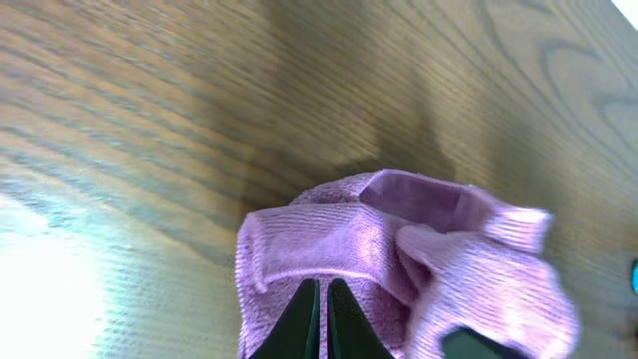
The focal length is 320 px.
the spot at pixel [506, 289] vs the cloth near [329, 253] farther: The cloth near [329, 253]
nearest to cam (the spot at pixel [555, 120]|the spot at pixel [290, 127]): The spot at pixel [290, 127]
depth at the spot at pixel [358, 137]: 21.6 centimetres
